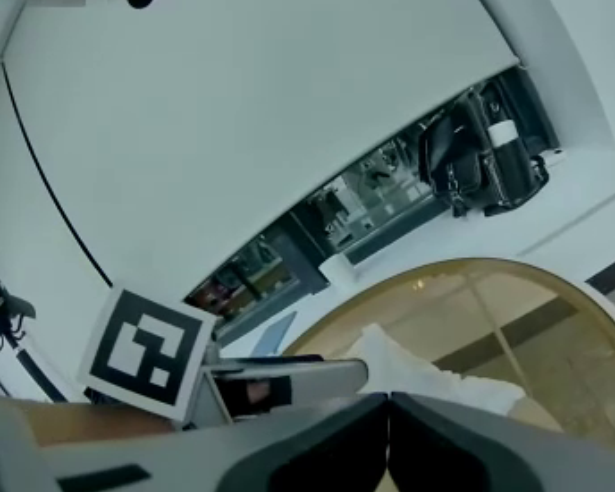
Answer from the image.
I want to know how far the spot at (406, 79) is from the camera.
60.9 centimeters
What distance is the spot at (199, 271) from the camera at?
100.5 centimeters
Where along the depth axis is the spot at (451, 83), counting from the camera?
57.4 centimeters
camera to the spot at (297, 333) distance pls
78.5 centimeters
At what distance from the camera does the spot at (353, 31) appear?
60.8 centimeters
